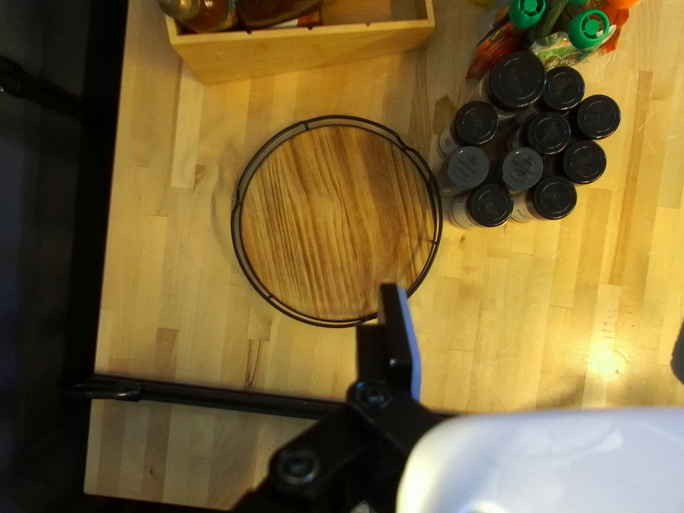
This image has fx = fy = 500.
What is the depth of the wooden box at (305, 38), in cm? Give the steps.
Real size ≈ 26.9 cm
Endpoints: (177, 52), (434, 24)
Size in the image = sqrt((434 - 177)^2 + (52 - 24)^2) = 259 px
Distance from the camera = focal length * real size / size in the image = 500 * 26.9 / 259 = 51.9 cm
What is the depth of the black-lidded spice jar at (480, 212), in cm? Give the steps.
Real size ≈ 3.9 cm
Endpoints: (479, 187), (482, 226)
Size in the image = sqrt((482 - 479)^2 + (226 - 187)^2) = 39 px
Distance from the camera = focal length * real size / size in the image = 500 * 3.9 / 39 = 50.0 cm
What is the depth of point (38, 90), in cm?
68.1
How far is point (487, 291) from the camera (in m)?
0.613
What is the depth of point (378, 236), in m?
0.586
